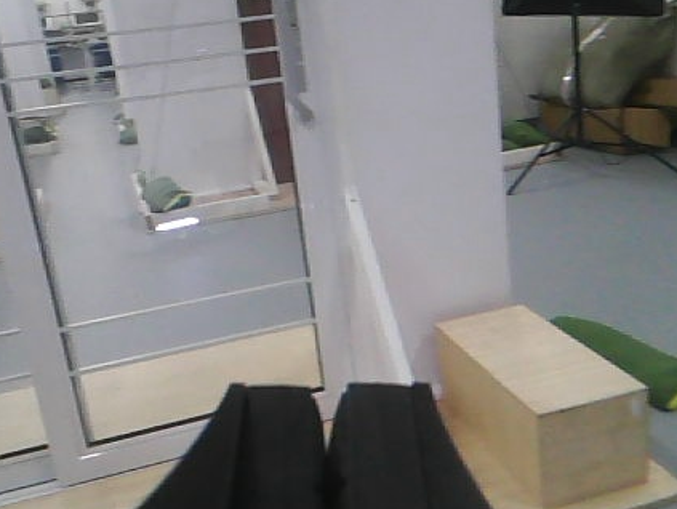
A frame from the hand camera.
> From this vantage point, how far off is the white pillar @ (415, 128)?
1.792 m, roughly.
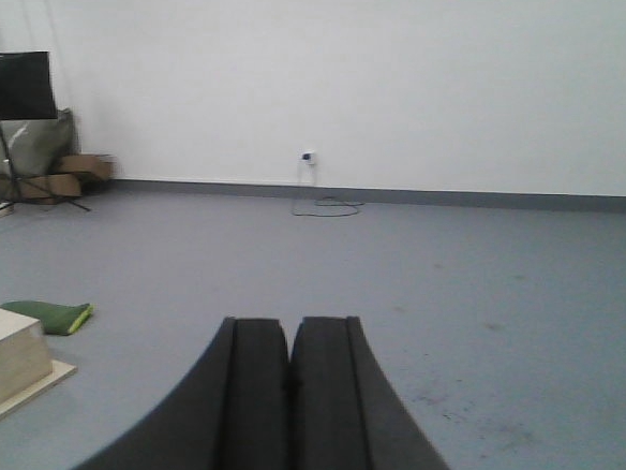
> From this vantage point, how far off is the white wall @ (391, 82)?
3.239 m, roughly.
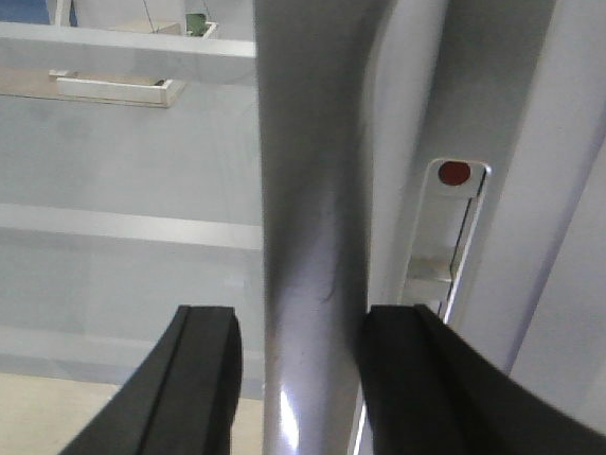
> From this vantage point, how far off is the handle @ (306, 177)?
0.085 m, roughly.
